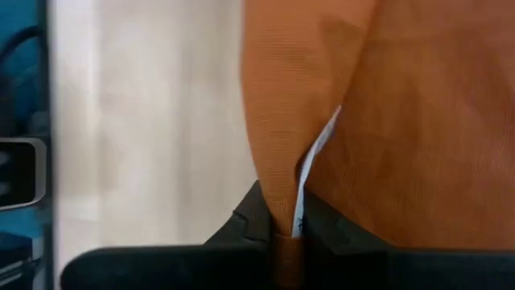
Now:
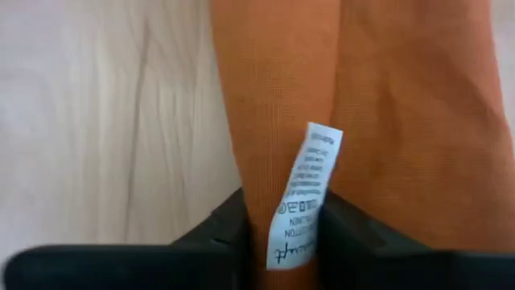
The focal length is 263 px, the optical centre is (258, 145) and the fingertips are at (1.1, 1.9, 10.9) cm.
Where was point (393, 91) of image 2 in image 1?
[422, 89]
